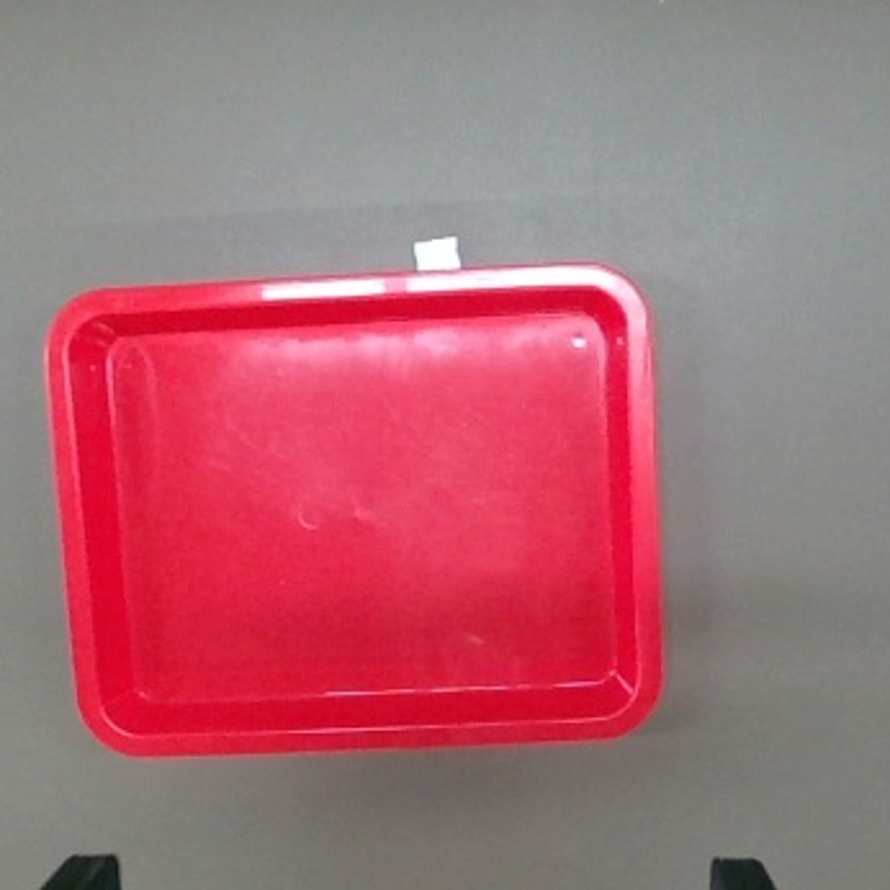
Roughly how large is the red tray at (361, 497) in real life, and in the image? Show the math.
Actual size ≈ 33.0 cm
Edges: (63, 525), (654, 498)
Apparent size = √((654 - 63)² + (525 - 498)²) = 592 px
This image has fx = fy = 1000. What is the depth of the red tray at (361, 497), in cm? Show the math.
Distance = focal length · actual size / apparent size = 1000 · 33.0 / 592 = 55.7 cm
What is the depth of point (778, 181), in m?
0.554
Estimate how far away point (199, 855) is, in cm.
60.5
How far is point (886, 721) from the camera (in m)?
0.586
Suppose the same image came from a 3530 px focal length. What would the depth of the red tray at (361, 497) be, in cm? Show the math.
Distance = focal length · actual size / apparent size = 3530 · 33.0 / 592 = 196.8 cm
